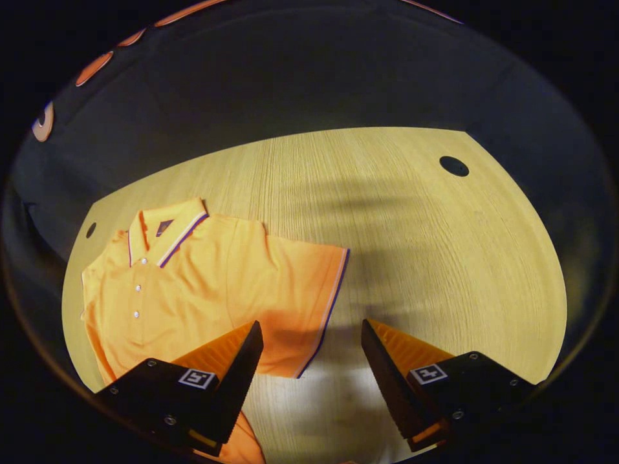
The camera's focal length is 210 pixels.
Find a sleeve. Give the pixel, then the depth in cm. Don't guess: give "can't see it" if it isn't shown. [304, 290], 18.7 centimetres
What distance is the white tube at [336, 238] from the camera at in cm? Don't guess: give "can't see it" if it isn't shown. can't see it
